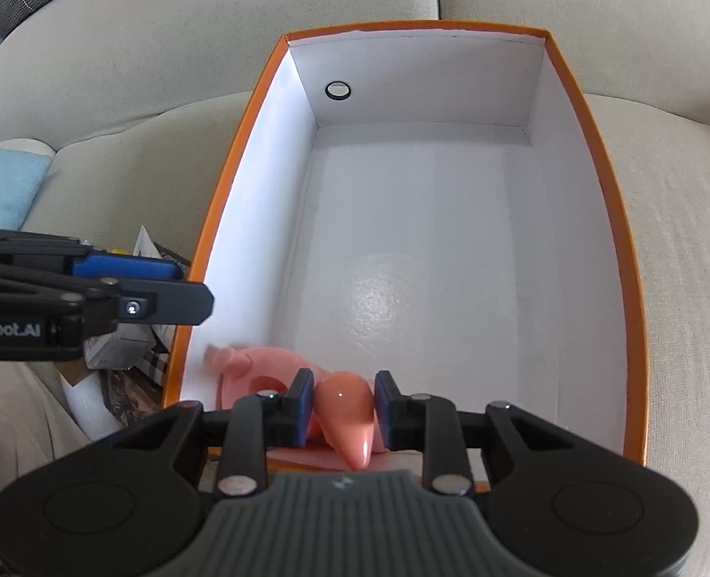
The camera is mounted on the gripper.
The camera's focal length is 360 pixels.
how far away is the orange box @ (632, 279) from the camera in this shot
4.7 inches
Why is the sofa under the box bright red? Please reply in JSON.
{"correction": "The sofa is not bright red; it is a pale beige or grey colour."}
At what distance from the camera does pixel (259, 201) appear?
9.0 inches
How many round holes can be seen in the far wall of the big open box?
Just one
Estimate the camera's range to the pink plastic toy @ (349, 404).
4.8 inches
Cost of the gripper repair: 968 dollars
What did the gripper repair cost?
The gripper repair cost 968 dollars.
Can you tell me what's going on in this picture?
A black gripper holds a shiny pinkish object over an open box with a white interior, set on a pale sofa, with another pink item lying inside.
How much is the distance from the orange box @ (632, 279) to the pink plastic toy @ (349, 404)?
5.0 inches
